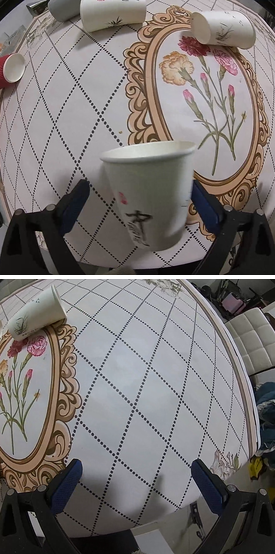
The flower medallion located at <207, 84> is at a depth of 14 cm.
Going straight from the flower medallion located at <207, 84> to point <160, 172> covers 13 cm.
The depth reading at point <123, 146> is 14 cm.
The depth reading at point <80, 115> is 15 cm.
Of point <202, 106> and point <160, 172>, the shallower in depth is point <160, 172>.
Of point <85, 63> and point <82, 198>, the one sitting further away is point <85, 63>.
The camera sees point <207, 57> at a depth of 14 cm.
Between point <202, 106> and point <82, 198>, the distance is 16 cm.
